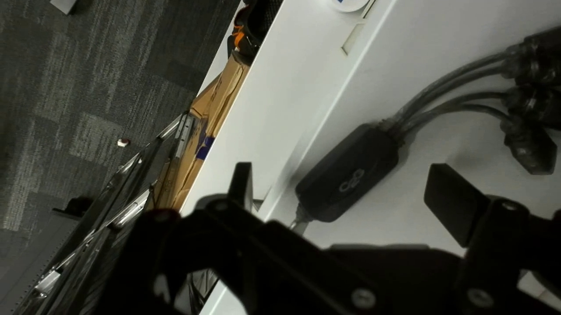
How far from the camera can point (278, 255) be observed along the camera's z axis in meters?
0.083

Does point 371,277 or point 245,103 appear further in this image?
point 245,103

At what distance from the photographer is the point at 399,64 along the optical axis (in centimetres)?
16.1

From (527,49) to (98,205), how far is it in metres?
1.299

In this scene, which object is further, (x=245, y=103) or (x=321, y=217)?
(x=245, y=103)

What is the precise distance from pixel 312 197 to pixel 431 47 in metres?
0.095

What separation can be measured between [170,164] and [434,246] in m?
0.790

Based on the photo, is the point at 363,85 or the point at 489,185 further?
the point at 489,185

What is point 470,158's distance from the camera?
0.613 feet

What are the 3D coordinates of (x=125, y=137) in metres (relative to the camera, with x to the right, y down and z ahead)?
(-0.818, -0.112, 1.686)

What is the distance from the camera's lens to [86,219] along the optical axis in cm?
109.5

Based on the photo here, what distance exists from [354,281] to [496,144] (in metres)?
0.162

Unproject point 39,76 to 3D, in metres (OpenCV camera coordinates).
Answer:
(-1.145, -0.391, 1.521)

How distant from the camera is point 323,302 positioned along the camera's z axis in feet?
0.232

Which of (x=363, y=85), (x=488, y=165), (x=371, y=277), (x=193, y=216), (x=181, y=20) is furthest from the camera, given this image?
(x=181, y=20)

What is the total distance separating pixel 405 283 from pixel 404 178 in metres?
0.112

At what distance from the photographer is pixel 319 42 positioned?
48.4 cm

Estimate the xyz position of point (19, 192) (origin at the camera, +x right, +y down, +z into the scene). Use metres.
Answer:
(-1.392, 0.180, 1.710)

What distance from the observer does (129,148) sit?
1.710 meters

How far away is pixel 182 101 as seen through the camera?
1.657m

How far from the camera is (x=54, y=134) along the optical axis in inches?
64.25

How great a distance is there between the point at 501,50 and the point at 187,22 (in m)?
1.586

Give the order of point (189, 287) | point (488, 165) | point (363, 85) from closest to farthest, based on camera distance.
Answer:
point (363, 85), point (488, 165), point (189, 287)
